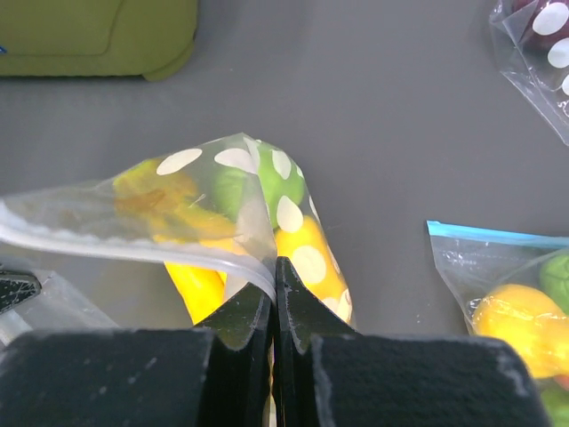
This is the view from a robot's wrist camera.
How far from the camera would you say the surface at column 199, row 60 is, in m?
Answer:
Roughly 0.38 metres
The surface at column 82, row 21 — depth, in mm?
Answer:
Roughly 272 millimetres
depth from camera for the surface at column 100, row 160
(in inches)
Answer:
Roughly 14 inches
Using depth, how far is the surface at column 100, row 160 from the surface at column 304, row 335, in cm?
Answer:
Roughly 36 centimetres
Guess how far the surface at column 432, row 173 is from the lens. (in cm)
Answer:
Roughly 36 centimetres
